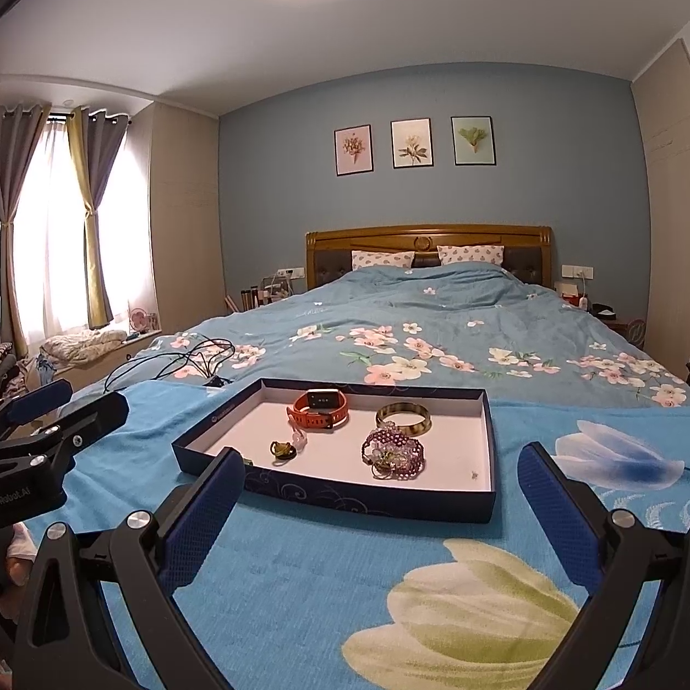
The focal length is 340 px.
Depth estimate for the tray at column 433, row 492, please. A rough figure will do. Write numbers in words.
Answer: Twenty-two centimetres
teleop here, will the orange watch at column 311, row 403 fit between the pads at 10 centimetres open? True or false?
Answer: True
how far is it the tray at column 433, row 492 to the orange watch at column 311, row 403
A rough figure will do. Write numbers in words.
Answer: Twenty-four centimetres
